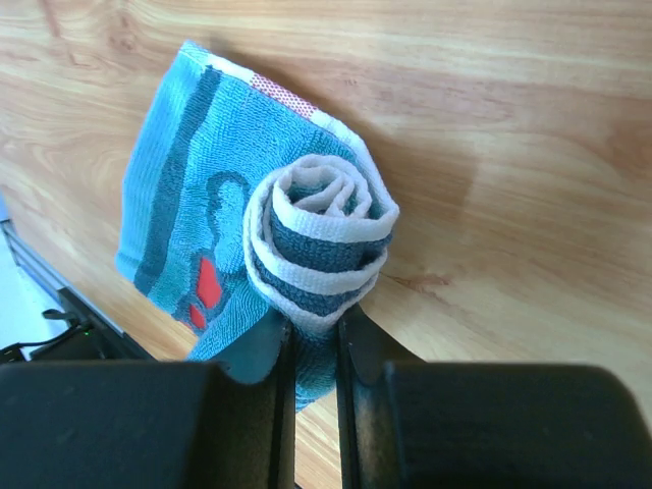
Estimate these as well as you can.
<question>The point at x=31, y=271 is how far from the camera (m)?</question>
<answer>about 0.580 meters</answer>
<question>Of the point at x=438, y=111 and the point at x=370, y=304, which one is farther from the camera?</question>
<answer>the point at x=370, y=304</answer>
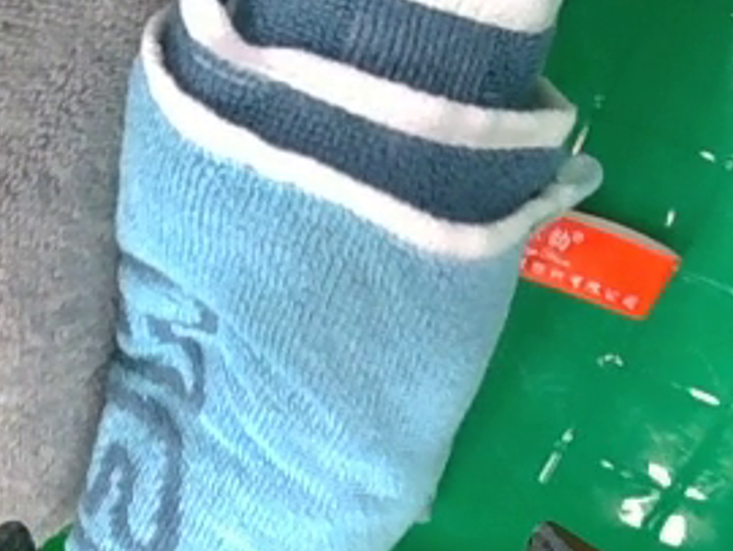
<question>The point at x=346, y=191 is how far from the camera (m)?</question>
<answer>about 0.148 meters</answer>
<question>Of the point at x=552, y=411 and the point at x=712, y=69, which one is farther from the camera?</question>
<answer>the point at x=552, y=411</answer>
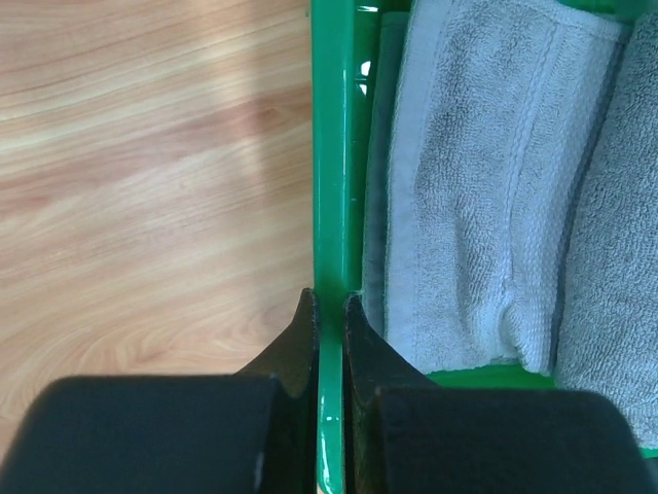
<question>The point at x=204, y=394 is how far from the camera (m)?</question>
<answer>about 0.033 meters</answer>
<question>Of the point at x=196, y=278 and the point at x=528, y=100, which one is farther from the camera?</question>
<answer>the point at x=196, y=278</answer>
